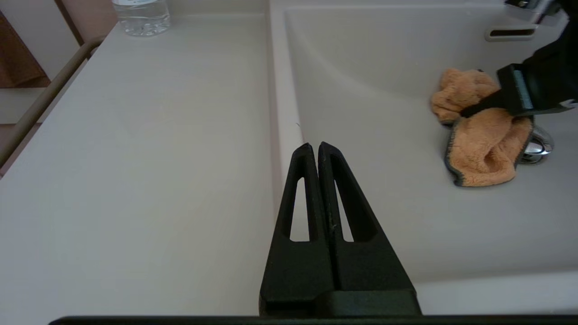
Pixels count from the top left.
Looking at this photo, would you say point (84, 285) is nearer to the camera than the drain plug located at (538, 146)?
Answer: Yes.
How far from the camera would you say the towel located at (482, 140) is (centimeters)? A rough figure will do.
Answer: 32cm.
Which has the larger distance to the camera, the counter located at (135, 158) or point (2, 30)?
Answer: Point (2, 30).
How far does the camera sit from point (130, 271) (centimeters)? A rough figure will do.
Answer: 21cm.
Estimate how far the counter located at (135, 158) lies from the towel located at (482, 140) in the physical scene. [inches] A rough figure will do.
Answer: 14in.
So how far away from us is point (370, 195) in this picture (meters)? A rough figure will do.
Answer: 0.32m.
